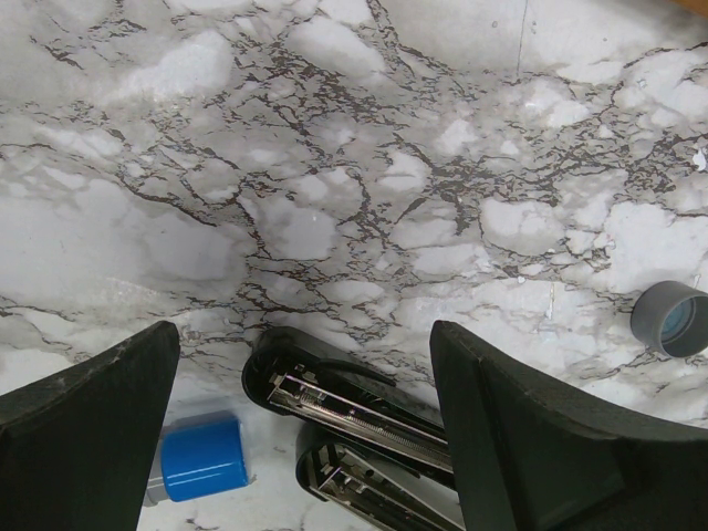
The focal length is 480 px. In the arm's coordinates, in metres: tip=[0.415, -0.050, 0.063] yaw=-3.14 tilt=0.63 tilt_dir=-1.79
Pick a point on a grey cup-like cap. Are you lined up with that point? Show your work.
Grey cup-like cap: pixel (675, 314)
Spot straight below the gripper: (291, 287)
Error right in the image ≈ 0.181 m
Error up in the image ≈ -0.020 m
Image right, in the arm's axes = (cos(yaw), sin(yaw)) = (cos(-3.14), sin(-3.14)) = (-1.000, -0.002)
Image up, in the arm's axes = (-sin(yaw), cos(yaw)) = (0.002, -1.000)
Move = error right * image right + error up * image up = 0.181 * (-1.000, -0.002) + (-0.020) * (0.002, -1.000) = (-0.181, 0.020) m
New position = tip + move = (0.415, -0.050) + (-0.181, 0.020) = (0.234, -0.030) m
Length of the move = sqrt((-0.181)^2 + 0.020^2) = 0.182 m
Lined up (within 0.02 m)? 0.182 >= 0.02, so no
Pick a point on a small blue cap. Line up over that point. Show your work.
Small blue cap: pixel (202, 450)
Spot straight below the gripper: (291, 287)
Error right in the image ≈ -0.037 m
Error up in the image ≈ -0.061 m
Image right, in the arm's axes = (cos(yaw), sin(yaw)) = (cos(-3.14), sin(-3.14)) = (-1.000, -0.002)
Image up, in the arm's axes = (-sin(yaw), cos(yaw)) = (0.002, -1.000)
Move = error right * image right + error up * image up = -0.037 * (-1.000, -0.002) + (-0.061) * (0.002, -1.000) = (0.037, 0.061) m
New position = tip + move = (0.415, -0.050) + (0.037, 0.061) = (0.452, 0.011) m
Length of the move = sqrt(0.037^2 + 0.061^2) = 0.071 m
Lined up already (within 0.02 m)? 0.071 >= 0.02, so no
